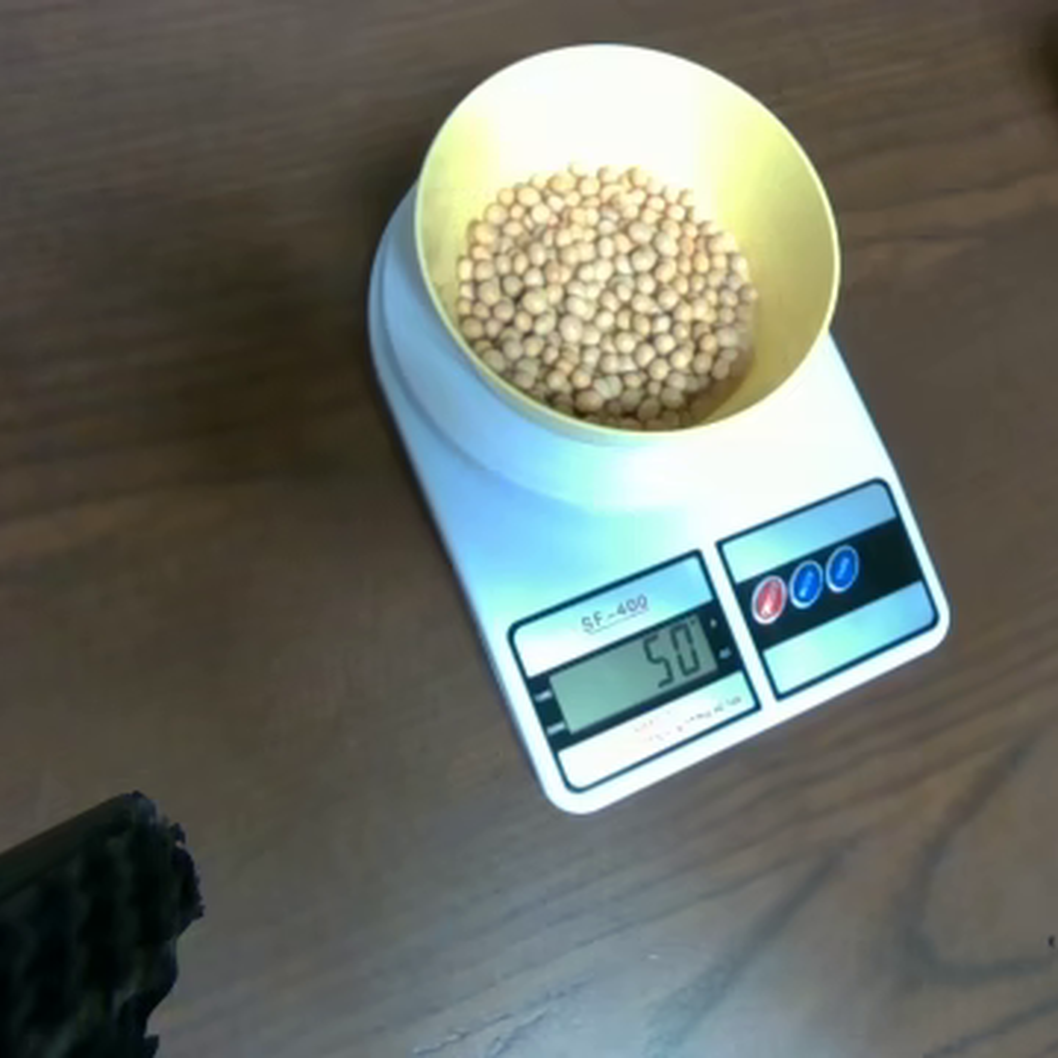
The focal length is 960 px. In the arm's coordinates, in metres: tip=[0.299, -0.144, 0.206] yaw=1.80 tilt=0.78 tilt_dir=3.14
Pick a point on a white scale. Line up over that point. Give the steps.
White scale: at (695, 574)
Going straight down, the gripper lands at: (484, 835)
Offset right in the image ≈ 0.060 m
Offset up in the image ≈ 0.081 m
Image right, in the arm's axes = (cos(yaw), sin(yaw)) = (cos(1.80), sin(1.80)) = (-0.227, 0.974)
Image up, in the arm's axes = (-sin(yaw), cos(yaw)) = (-0.974, -0.227)
Move = offset right * image right + offset up * image up = 0.060 * (-0.227, 0.974) + 0.081 * (-0.974, -0.227) = (-0.093, 0.040) m
Goal = tip + move = (0.299, -0.144) + (-0.093, 0.040) = (0.206, -0.104) m
Length of the move = sqrt((-0.093)^2 + 0.040^2) = 0.101 m
Lined up before the move (within 0.02 m)? 0.101 >= 0.02, so no
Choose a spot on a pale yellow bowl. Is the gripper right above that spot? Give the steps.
Pale yellow bowl: at (603, 104)
Going straight down, the gripper lands at: (484, 835)
Offset right in the image ≈ 0.017 m
Offset up in the image ≈ 0.212 m
Image right, in the arm's axes = (cos(yaw), sin(yaw)) = (cos(1.80), sin(1.80)) = (-0.227, 0.974)
Image up, in the arm's axes = (-sin(yaw), cos(yaw)) = (-0.974, -0.227)
Move = offset right * image right + offset up * image up = 0.017 * (-0.227, 0.974) + 0.212 * (-0.974, -0.227) = (-0.210, -0.032) m
Goal = tip + move = (0.299, -0.144) + (-0.210, -0.032) = (0.089, -0.176) m
Length of the move = sqrt((-0.210)^2 + (-0.032)^2) = 0.212 m
Lined up (within 0.02 m)? 0.212 >= 0.02, so no
